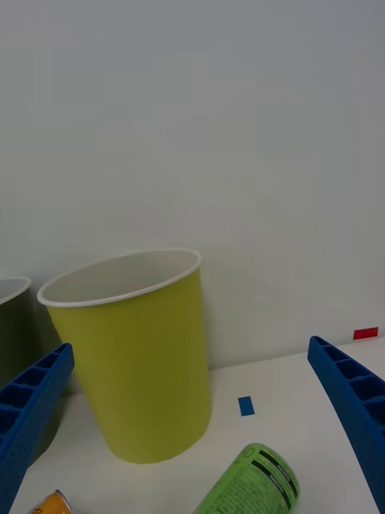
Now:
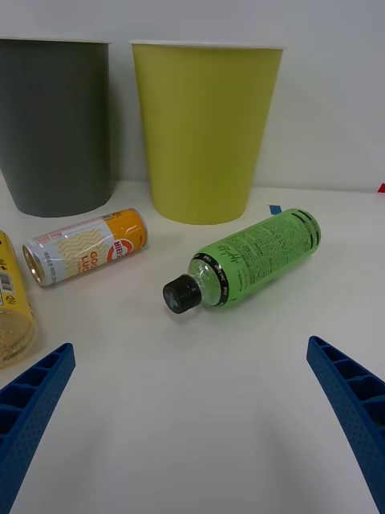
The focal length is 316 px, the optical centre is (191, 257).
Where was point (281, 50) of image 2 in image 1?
[196, 270]
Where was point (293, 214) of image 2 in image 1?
[253, 464]
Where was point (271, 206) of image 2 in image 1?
[240, 400]
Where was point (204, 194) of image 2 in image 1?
[153, 428]
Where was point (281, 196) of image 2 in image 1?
[250, 377]
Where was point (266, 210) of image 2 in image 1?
[236, 408]
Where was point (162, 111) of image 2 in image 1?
[83, 357]
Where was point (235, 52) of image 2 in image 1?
[142, 297]
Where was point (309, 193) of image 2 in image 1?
[280, 363]
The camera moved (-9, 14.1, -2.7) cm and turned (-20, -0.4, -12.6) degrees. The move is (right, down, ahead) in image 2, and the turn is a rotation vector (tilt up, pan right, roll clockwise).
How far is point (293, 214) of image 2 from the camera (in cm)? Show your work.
Match in image 1: (253, 464)
Lens distortion: small
Corrected for the turn = (253, 464) rotated by (20, 0.4, 12.6) degrees = (217, 339)
Parallax in y = 339 - 214 = 125 px
Pixels from centre = 339 - 257 = 82 px
Depth = (focal length * move down - pixels from centre * move ahead) / parallax = (316 * 14.1 - 82 * (-2.7)) / 125 = (4455.6 - (-221.4)) / 125 = 4677 / 125 = 37.4 cm
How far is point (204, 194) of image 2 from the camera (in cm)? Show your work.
Match in image 1: (153, 428)
Lens distortion: small
Corrected for the turn = (153, 428) rotated by (20, 0.4, 12.6) degrees = (138, 294)
Parallax in y = 294 - 194 = 100 px
Pixels from centre = 294 - 257 = 37 px
Depth = (focal length * move down - pixels from centre * move ahead) / parallax = (316 * 14.1 - 37 * (-2.7)) / 100 = (4455.6 - (-99.9)) / 100 = 4555.5 / 100 = 45.6 cm
